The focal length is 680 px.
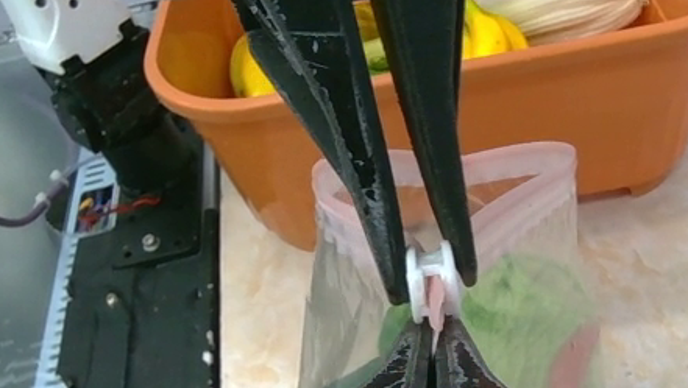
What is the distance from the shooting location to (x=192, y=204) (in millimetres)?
589

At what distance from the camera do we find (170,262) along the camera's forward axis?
0.560 metres

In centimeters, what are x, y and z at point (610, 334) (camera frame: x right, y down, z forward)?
(17.6, 9.3, 42.0)

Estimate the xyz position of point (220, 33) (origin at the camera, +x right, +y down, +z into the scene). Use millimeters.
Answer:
(-96, -129, 578)

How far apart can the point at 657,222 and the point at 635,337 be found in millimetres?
102

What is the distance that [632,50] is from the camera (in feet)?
1.188

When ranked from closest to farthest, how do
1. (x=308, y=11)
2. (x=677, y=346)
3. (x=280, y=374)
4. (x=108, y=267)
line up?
(x=308, y=11) → (x=677, y=346) → (x=280, y=374) → (x=108, y=267)

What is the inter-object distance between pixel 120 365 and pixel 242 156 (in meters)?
0.181

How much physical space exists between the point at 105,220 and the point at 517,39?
1.228 feet

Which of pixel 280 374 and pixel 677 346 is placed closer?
pixel 677 346

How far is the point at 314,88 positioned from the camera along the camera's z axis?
0.399 feet

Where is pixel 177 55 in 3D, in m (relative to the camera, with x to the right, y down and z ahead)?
(-0.110, -0.093, 0.485)

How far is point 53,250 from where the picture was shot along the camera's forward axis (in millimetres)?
601

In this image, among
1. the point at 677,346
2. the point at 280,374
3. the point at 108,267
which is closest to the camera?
the point at 677,346

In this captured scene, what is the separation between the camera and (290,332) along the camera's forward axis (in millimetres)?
488

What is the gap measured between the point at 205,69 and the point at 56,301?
0.704 ft

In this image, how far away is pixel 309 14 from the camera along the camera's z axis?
116 mm

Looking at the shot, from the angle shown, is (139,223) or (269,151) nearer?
(269,151)

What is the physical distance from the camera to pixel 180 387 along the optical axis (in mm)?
478

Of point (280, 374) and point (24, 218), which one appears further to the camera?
point (24, 218)

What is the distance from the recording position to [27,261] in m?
0.598

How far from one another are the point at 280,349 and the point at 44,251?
24.2 cm

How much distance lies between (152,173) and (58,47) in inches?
5.30
